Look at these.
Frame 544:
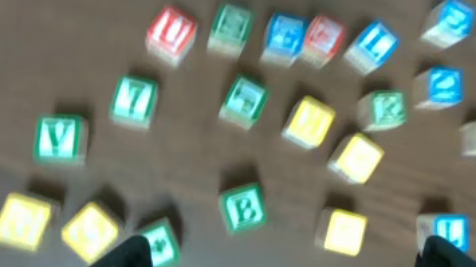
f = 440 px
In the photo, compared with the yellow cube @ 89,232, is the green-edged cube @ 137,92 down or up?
Up.
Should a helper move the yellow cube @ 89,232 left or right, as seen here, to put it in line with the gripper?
Right.
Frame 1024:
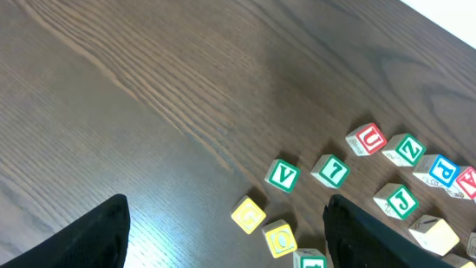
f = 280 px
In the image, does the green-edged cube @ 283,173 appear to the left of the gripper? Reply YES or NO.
NO.
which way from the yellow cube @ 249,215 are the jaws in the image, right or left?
Left.
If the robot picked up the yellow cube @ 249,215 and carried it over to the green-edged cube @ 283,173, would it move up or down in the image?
Up.
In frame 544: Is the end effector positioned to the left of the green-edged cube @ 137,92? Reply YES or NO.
NO.
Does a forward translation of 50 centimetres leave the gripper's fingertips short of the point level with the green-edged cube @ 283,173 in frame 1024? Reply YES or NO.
NO.
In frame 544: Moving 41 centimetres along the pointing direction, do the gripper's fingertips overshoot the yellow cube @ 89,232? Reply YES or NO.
YES.
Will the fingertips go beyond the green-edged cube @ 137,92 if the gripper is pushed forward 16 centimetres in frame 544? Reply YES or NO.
NO.
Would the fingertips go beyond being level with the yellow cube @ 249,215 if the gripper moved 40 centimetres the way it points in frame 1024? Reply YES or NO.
YES.
